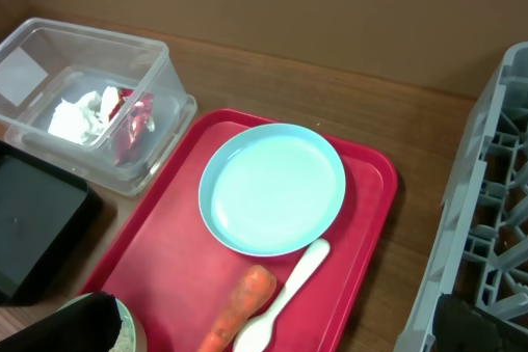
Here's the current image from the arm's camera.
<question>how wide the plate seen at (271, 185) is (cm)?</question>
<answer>Measured across, the plate seen at (271, 185) comes to 18.4 centimetres.</answer>
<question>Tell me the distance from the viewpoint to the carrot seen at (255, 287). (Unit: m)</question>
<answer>The carrot seen at (255, 287) has a depth from the camera of 0.343 metres.</answer>
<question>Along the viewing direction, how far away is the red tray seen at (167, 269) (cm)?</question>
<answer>Along the camera's viewing axis, the red tray seen at (167, 269) is 41.2 centimetres out.</answer>
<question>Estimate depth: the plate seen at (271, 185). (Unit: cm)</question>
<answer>Looking through the camera, the plate seen at (271, 185) is about 43.4 centimetres away.</answer>
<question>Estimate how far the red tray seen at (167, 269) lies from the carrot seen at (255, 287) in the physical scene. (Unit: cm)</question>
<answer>Taking depth into account, the carrot seen at (255, 287) and the red tray seen at (167, 269) are 13.0 centimetres apart.</answer>
